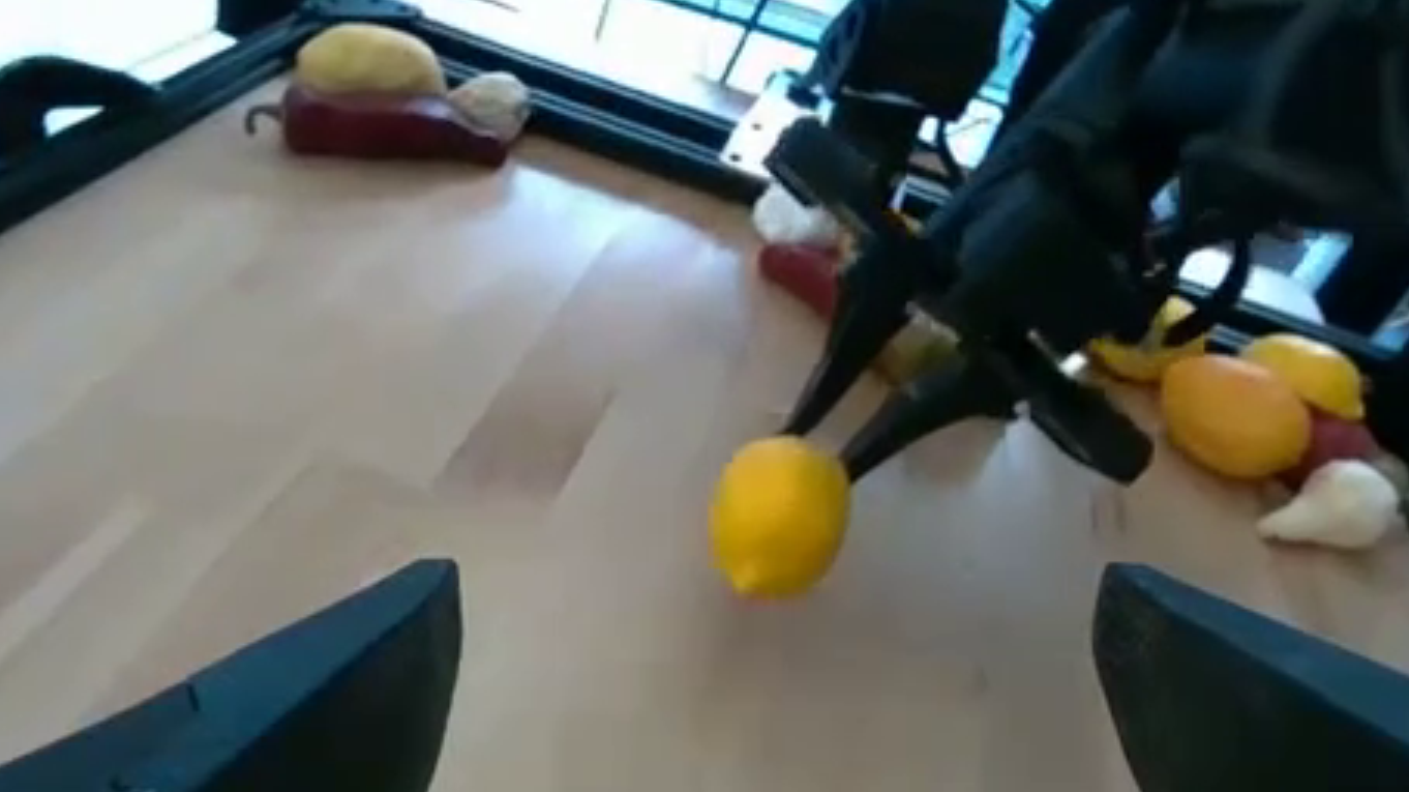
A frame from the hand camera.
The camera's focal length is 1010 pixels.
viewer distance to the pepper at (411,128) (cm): 57
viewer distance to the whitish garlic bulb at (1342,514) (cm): 49
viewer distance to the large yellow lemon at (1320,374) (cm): 55
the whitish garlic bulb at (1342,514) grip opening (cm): 5
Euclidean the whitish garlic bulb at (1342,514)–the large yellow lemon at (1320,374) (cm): 9
